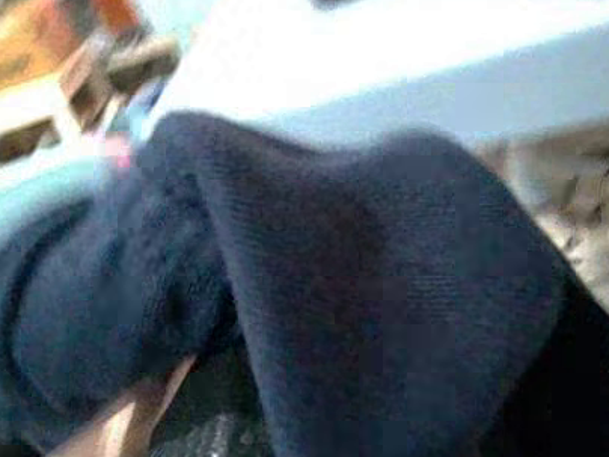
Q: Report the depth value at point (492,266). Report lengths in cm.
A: 6.8 centimeters
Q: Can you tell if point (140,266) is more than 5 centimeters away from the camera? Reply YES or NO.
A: YES
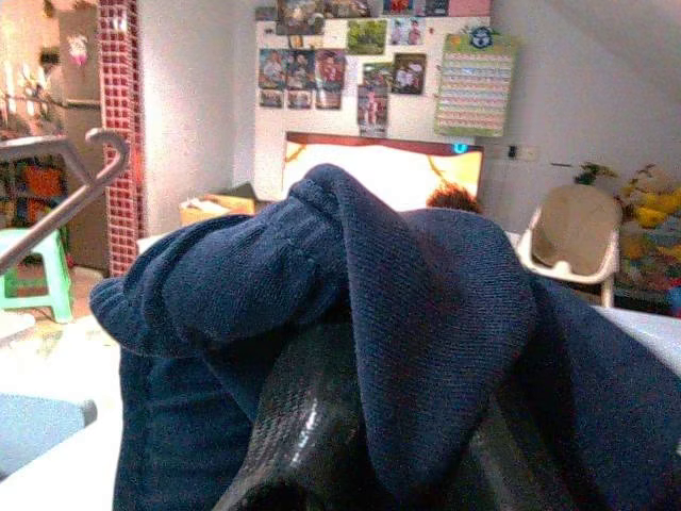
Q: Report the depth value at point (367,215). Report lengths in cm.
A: 6.8 centimeters
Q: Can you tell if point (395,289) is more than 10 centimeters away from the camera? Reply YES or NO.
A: NO
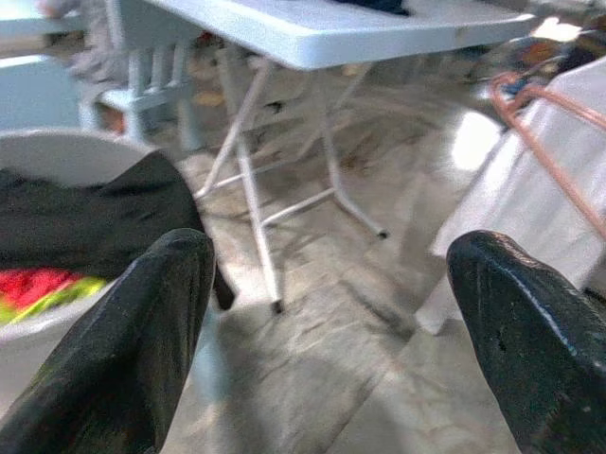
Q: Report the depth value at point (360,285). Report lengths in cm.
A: 115.1 centimeters
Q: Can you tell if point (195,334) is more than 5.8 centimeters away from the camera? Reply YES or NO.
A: YES
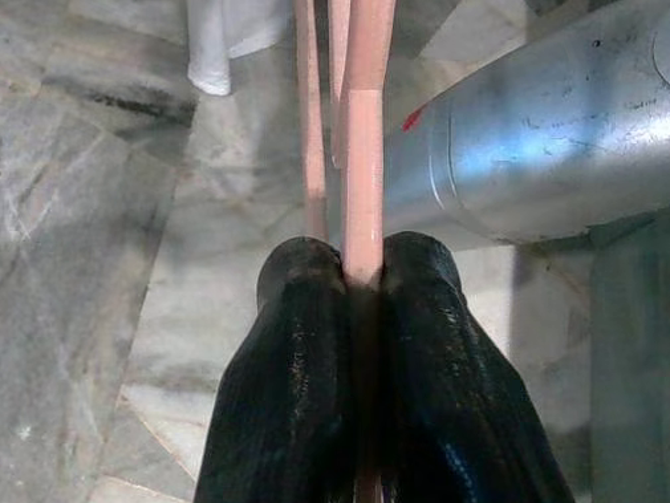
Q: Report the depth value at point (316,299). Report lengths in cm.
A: 7.0 centimeters
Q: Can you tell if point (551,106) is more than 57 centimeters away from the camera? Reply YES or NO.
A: NO
